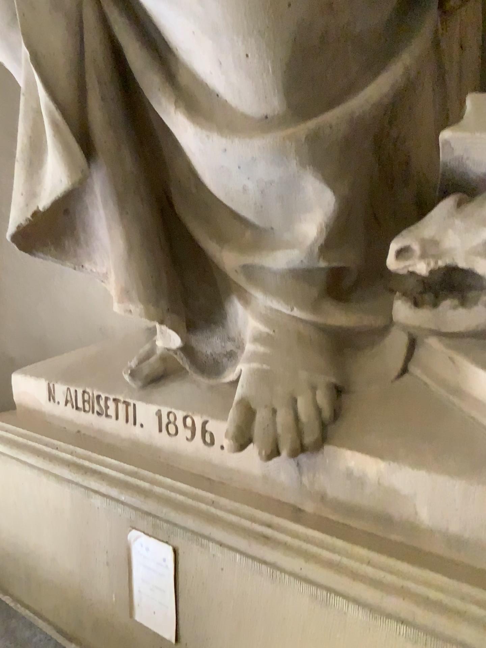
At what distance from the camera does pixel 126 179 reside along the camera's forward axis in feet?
3.42

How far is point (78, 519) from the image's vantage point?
4.29 feet

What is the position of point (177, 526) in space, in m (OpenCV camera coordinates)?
(-0.13, 0.41, 1.08)

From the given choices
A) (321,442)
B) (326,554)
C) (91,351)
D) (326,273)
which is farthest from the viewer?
(91,351)

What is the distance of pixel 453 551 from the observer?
2.70 feet

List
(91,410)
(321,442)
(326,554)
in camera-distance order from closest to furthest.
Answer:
(326,554), (321,442), (91,410)

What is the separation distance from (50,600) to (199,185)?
113 centimetres

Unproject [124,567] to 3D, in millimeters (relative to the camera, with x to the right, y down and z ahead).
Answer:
(-266, 543, 1204)

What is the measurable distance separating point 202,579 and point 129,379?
0.50m

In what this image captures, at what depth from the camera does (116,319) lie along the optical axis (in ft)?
7.93

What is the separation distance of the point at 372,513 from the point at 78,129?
89 centimetres

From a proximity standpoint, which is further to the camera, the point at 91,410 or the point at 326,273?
the point at 91,410

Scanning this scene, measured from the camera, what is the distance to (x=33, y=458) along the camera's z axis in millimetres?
1433

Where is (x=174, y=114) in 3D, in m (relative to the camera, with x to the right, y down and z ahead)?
(-0.12, -0.36, 0.95)

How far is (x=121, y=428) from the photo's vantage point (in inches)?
51.5

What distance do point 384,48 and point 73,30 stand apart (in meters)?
0.58

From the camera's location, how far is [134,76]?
1027mm

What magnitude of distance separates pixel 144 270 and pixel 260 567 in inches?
22.9

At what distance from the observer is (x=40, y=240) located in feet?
3.83

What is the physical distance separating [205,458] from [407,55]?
88cm

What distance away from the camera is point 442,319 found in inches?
37.9

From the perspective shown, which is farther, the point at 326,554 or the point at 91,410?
the point at 91,410

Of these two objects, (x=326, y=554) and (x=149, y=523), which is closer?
(x=326, y=554)
